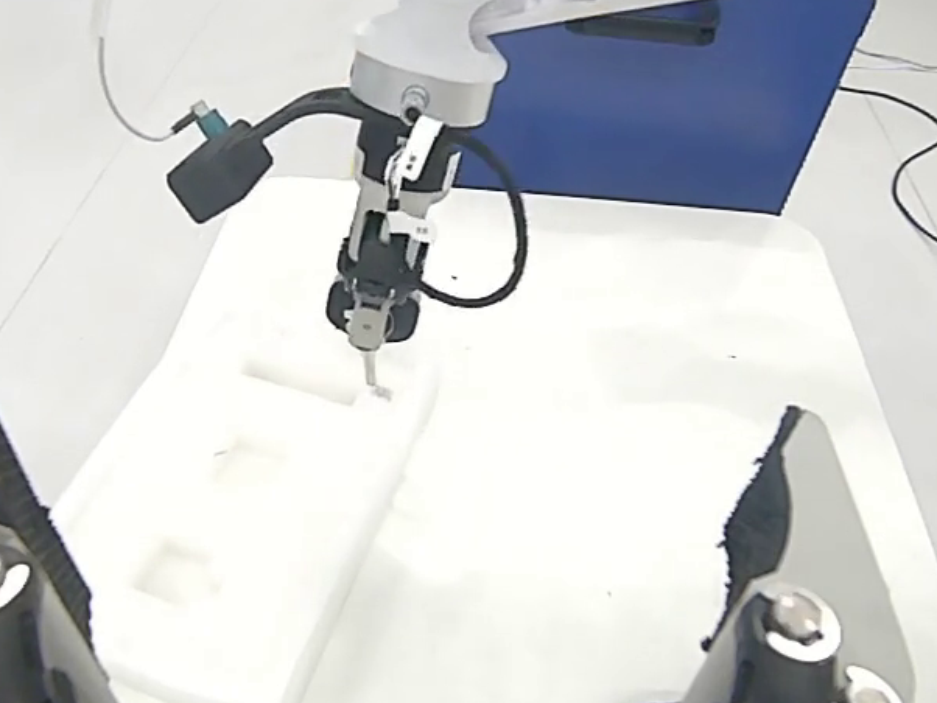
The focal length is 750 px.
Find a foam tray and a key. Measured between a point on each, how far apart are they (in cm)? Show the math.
Foam tray: pixel (251, 538), depth ≈ 48.5 cm
Key: pixel (372, 374), depth ≈ 57.6 cm
Offset across the image ≈ 13.2 cm
Depth offset = 57.6 − 48.5 = 9.1 cm
Distance = √(offset across the image² + depth offset²) = √(13.2² + 9.1²) = 16.0 cm
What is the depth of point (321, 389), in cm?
57.6
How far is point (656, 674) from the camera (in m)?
0.458
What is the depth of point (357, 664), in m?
0.464
